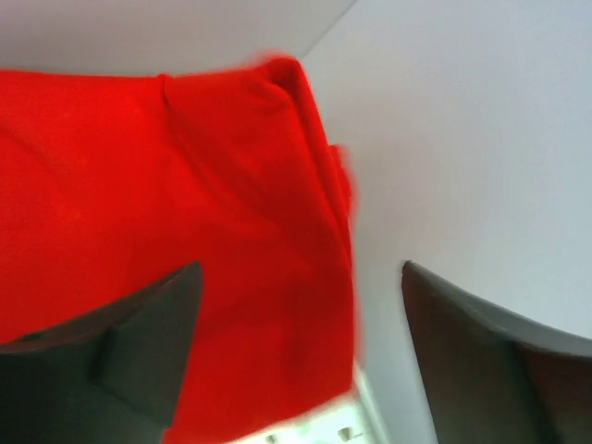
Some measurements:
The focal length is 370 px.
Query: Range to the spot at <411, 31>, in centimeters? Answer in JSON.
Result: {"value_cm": 23.6}
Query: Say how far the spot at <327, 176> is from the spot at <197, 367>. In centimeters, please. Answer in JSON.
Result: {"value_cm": 17.6}
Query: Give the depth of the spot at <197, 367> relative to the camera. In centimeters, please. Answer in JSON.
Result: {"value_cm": 23.6}
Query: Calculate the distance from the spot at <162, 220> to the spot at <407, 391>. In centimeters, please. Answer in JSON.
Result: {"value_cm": 26.2}
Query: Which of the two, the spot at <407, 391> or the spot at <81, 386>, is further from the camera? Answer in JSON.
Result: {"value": "spot at <407, 391>"}
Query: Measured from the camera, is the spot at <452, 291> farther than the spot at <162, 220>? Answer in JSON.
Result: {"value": false}
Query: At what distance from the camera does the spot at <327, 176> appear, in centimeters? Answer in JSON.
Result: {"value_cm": 30.6}
